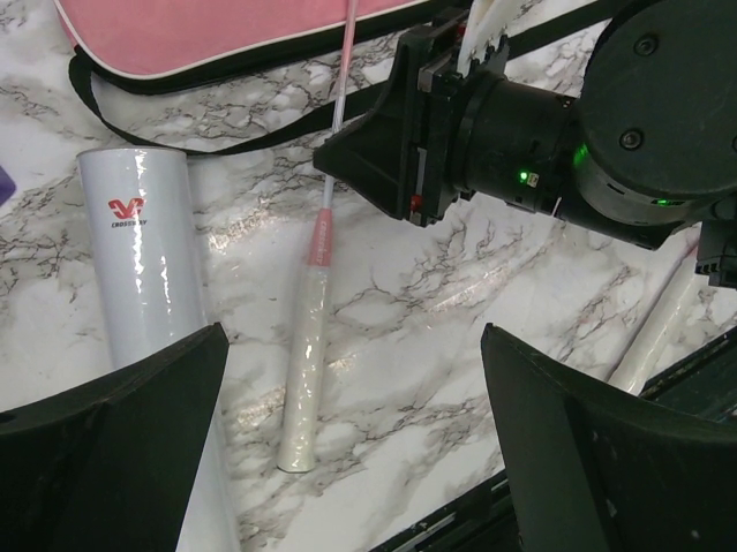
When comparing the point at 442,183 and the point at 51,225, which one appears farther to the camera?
the point at 51,225

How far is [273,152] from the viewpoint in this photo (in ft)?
1.168

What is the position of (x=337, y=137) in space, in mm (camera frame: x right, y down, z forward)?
(-19, -83, 271)

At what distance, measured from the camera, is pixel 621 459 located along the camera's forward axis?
66mm

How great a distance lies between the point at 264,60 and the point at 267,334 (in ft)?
0.691

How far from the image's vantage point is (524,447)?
0.356ft

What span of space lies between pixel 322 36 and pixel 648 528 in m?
0.367

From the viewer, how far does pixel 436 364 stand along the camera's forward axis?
39.7cm

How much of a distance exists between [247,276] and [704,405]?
1.584ft

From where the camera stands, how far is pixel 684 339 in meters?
0.456

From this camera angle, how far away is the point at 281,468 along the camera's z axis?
350 millimetres

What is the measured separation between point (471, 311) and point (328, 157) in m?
0.196

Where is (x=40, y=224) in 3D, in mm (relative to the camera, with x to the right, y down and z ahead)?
(-236, -37, 324)

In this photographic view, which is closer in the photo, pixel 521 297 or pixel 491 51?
pixel 491 51

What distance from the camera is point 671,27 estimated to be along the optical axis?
0.125 metres

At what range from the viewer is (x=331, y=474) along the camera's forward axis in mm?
382

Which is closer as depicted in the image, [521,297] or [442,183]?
[442,183]

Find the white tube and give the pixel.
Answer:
(144,259)
